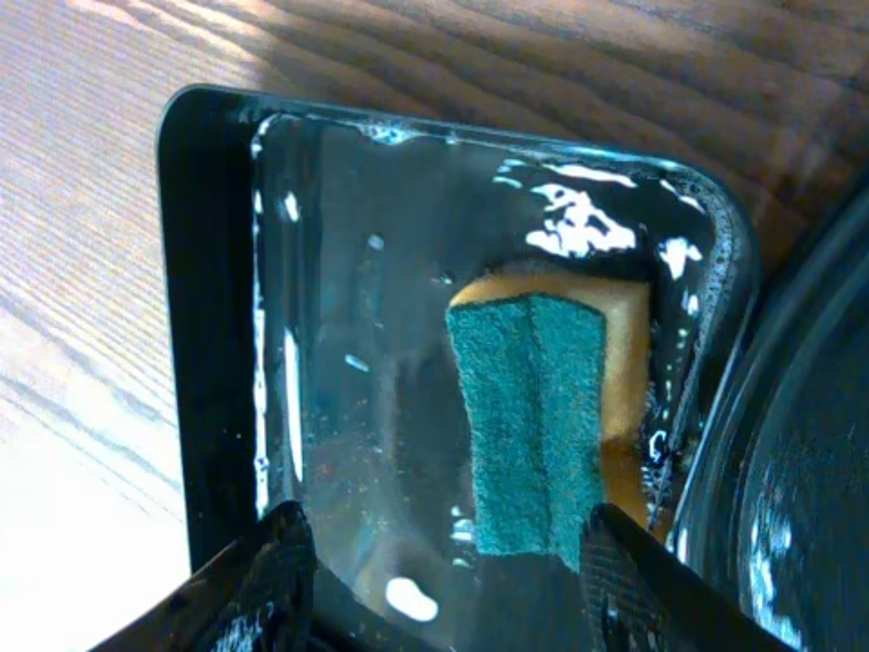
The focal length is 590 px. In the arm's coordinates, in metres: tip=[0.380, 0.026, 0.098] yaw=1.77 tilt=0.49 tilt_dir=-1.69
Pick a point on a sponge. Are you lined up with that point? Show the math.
Sponge: at (547, 328)
Going straight down, the gripper lands at: (568, 378)
Gap right in the picture ≈ -0.007 m
Gap up in the picture ≈ 0.013 m
Picture right, in the arm's axes = (cos(yaw), sin(yaw)) = (cos(1.77), sin(1.77)) = (-0.198, 0.980)
Picture up, in the arm's axes = (-sin(yaw), cos(yaw)) = (-0.980, -0.198)
Move = gap right × picture right + gap up × picture up = -0.007 × (-0.198, 0.980) + 0.013 × (-0.980, -0.198) = (-0.011, -0.009) m
New position = tip + move = (0.380, 0.026) + (-0.011, -0.009) = (0.369, 0.017) m
Distance to move = √((-0.011)² + (-0.009)²) = 0.014 m
Lined up (within 0.02 m)? 0.014 < 0.02, so yes
